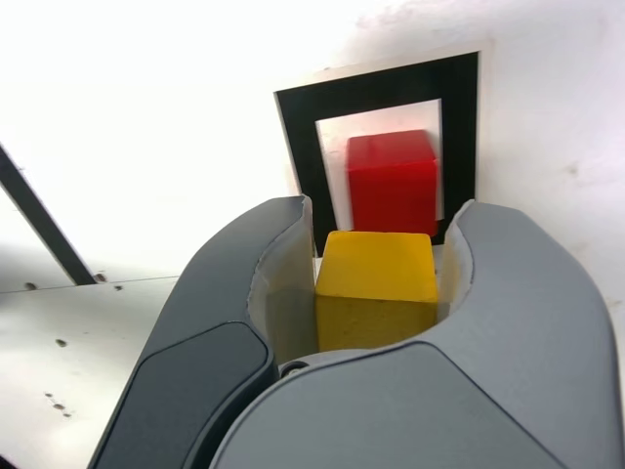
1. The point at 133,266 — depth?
0.27 metres.
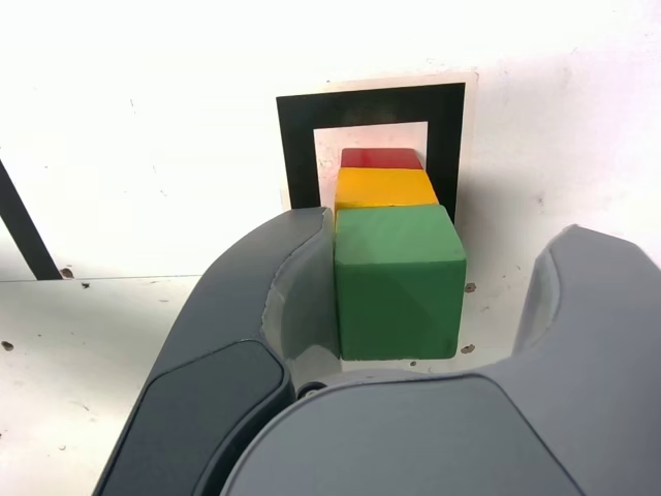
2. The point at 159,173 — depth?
0.24 metres.
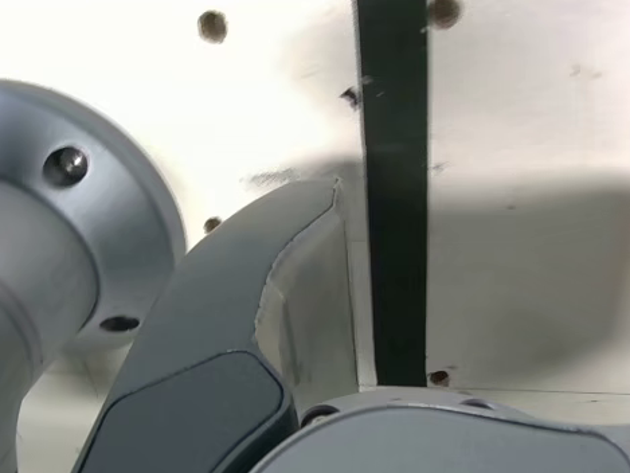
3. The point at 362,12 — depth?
0.14 metres.
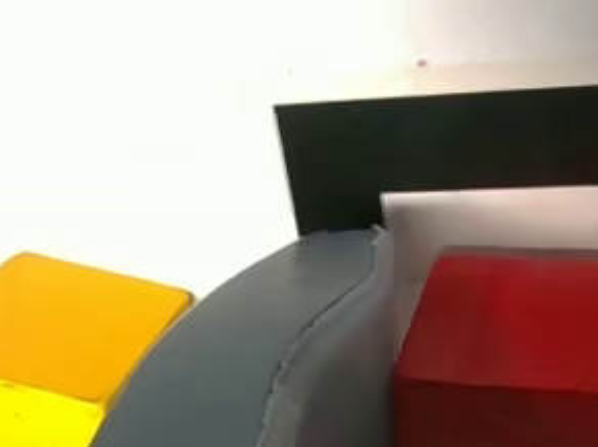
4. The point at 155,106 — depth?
0.16 metres.
